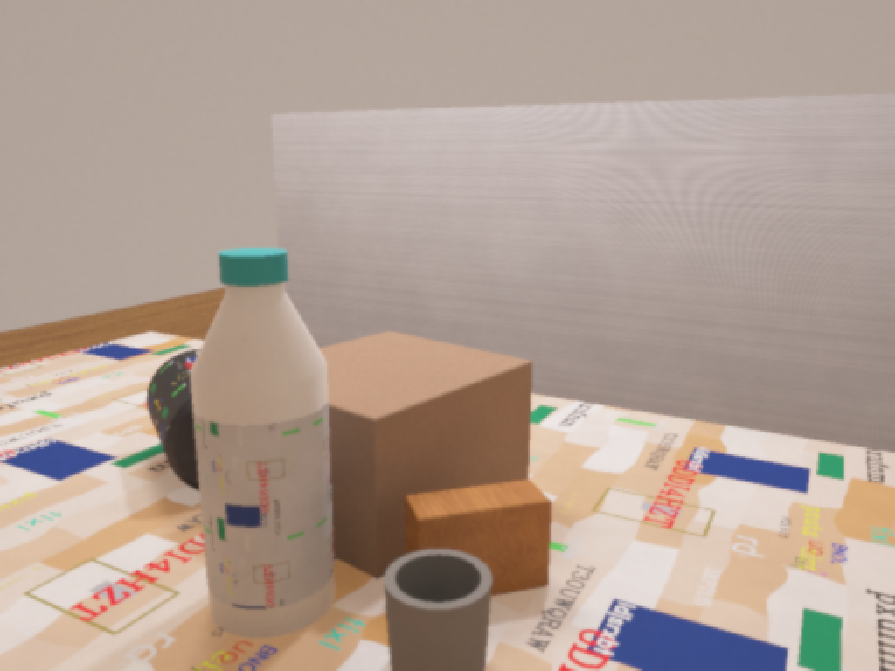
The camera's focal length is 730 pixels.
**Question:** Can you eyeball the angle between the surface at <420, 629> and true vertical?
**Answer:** around 2°

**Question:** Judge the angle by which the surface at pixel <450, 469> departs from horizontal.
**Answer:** around 90°

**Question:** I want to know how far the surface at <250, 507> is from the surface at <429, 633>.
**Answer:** around 0.095 m

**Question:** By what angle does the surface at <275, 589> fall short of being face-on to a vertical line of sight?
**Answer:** around 90°

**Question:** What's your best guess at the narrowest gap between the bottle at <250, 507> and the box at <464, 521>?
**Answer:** around 0.037 m

